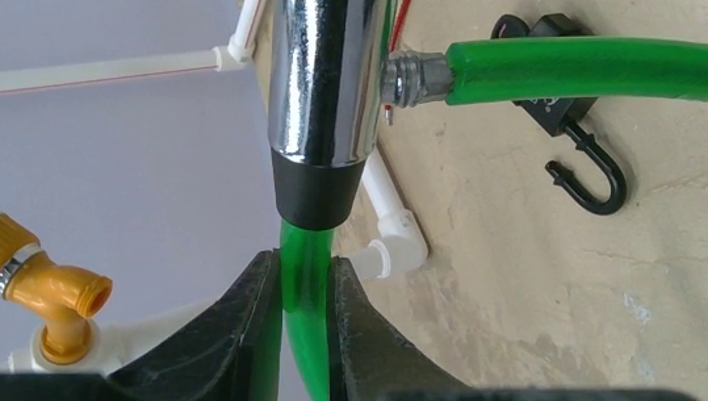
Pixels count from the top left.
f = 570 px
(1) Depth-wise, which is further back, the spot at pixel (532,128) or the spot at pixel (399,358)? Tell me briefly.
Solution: I'd go with the spot at pixel (532,128).
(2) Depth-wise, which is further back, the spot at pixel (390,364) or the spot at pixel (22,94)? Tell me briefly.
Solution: I'd go with the spot at pixel (22,94).
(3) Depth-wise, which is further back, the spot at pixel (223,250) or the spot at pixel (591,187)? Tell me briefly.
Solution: I'd go with the spot at pixel (223,250).
